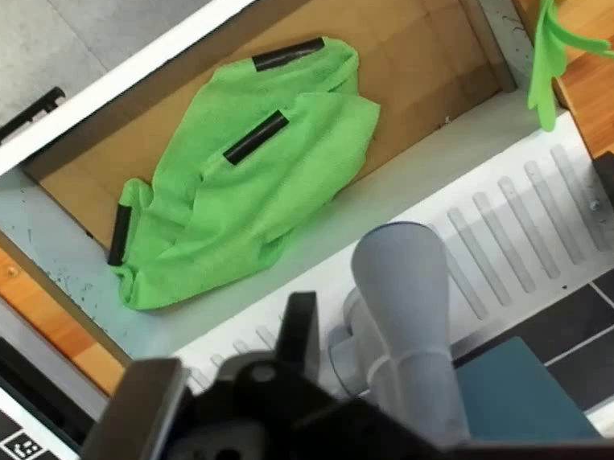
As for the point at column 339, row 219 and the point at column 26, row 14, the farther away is the point at column 26, row 14.
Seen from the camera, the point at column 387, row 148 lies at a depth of 45 cm.
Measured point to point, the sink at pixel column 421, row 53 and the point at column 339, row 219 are 13 cm apart.
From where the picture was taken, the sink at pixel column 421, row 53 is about 42 cm away.
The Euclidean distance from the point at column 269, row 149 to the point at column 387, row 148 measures 9 cm.
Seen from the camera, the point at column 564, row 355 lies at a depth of 35 cm.
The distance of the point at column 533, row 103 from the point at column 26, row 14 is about 76 cm.
